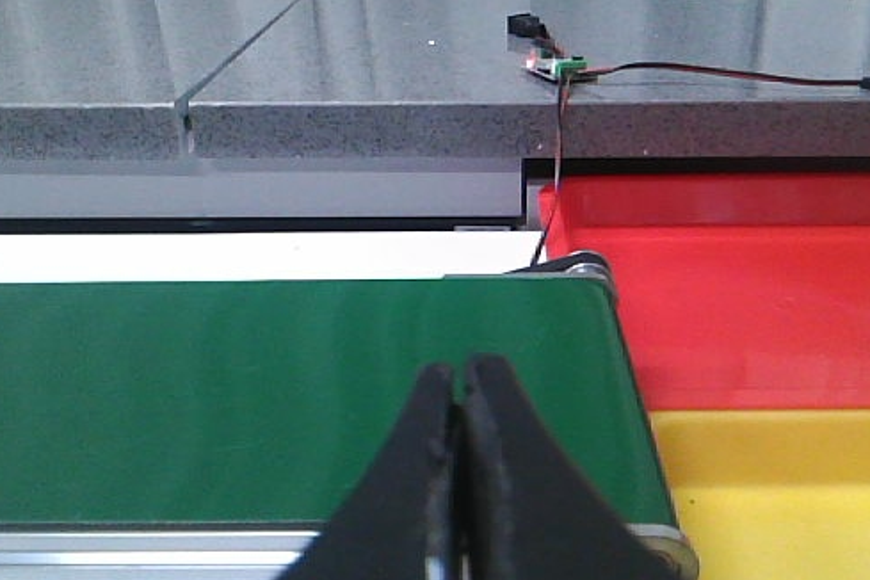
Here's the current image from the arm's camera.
Sharing only one half of the picture, left or right, which half would mostly show the yellow tray seen at (833, 522)?

Right

Which side of the photo is the red tray seen at (776, 290) on, left or right?

Right

